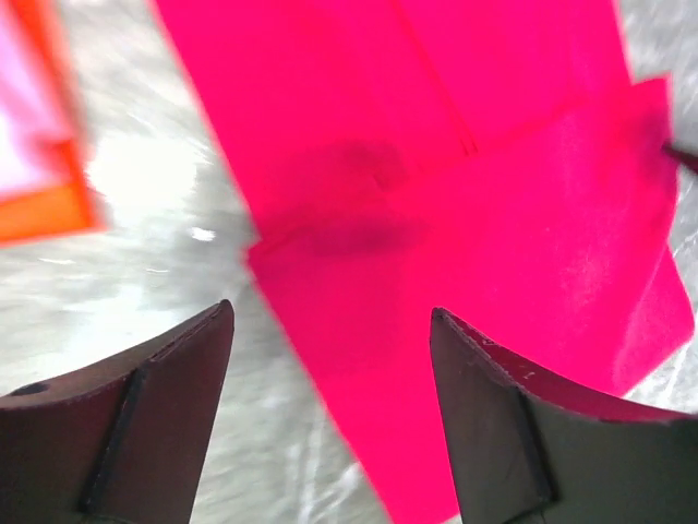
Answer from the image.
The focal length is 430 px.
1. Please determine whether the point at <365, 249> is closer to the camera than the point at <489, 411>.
No
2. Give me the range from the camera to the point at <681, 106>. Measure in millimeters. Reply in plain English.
Roughly 299 mm.
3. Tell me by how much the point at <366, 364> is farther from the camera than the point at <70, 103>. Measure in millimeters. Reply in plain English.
Just about 62 mm.
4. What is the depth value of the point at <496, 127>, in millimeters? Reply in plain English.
The depth is 245 mm.
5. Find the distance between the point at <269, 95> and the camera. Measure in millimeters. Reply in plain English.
Approximately 220 mm.
